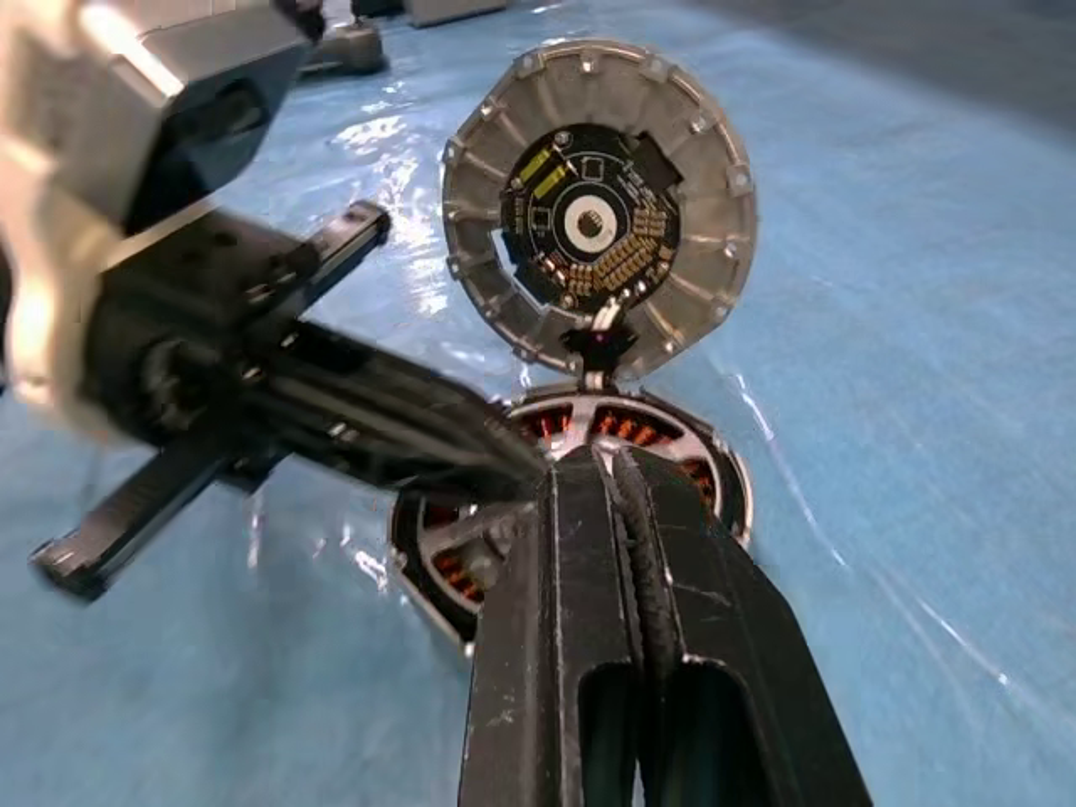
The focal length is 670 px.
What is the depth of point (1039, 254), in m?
0.275
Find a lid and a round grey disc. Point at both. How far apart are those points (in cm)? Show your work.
Lid: at (599, 185), depth ≈ 17.8 cm
Round grey disc: at (614, 84), depth ≈ 16.2 cm
Offset across the image ≈ 2.0 cm
Depth offset = 17.8 − 16.2 = 1.6 cm
Distance = √(offset across the image² + depth offset²) = √(2.0² + 1.6²) = 2.6 cm
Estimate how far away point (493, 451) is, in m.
0.142
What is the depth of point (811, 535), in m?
0.190
